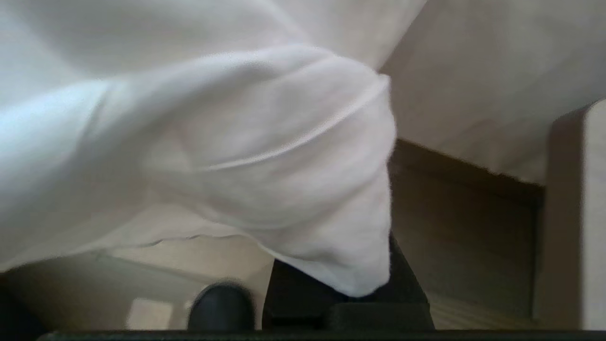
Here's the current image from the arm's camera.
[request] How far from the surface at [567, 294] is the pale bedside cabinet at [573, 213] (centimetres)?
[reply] 4
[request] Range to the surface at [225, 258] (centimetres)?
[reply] 61
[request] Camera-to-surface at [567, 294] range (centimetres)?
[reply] 15
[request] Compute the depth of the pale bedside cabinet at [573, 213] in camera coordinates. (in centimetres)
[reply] 16
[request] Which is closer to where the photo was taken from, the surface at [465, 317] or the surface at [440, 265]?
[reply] surface at [465, 317]
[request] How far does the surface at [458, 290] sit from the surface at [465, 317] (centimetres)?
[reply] 36
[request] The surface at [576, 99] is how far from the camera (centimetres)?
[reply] 20
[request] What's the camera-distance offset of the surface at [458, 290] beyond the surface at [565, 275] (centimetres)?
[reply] 54
